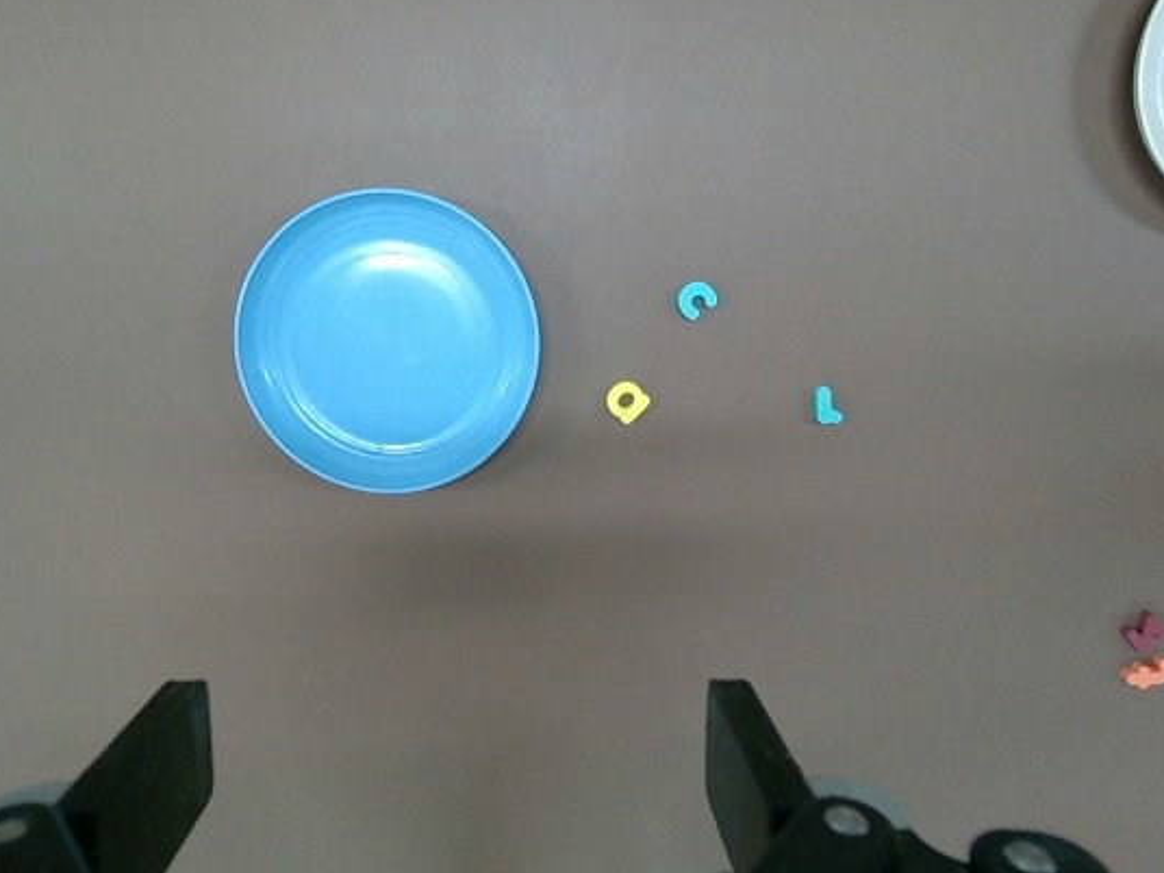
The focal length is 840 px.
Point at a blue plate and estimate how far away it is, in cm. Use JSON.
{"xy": [387, 342], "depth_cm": 56.0}
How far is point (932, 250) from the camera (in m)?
0.55
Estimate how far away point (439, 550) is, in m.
0.59
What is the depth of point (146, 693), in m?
0.61
